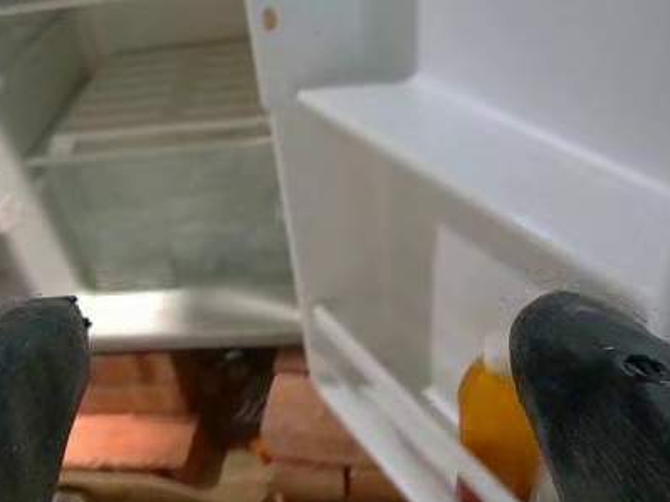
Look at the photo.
Prompt: Along the viewing direction, how far away is the orange bottle at (501, 430)? A rough figure will do.
Response: 48 cm.

Prompt: Along the viewing direction, how far away is the surface at (558, 427)? A rough figure will do.
Response: 9 cm.

Prompt: Along the viewing direction, how far away is the surface at (175, 341)? A rough figure will do.
Response: 87 cm.

Prompt: Along the viewing direction, how far away is the surface at (173, 89)? A rough figure will do.
Response: 88 cm.

Prompt: Along the viewing direction, how far away is the surface at (363, 111)? A rough figure will do.
Response: 48 cm.

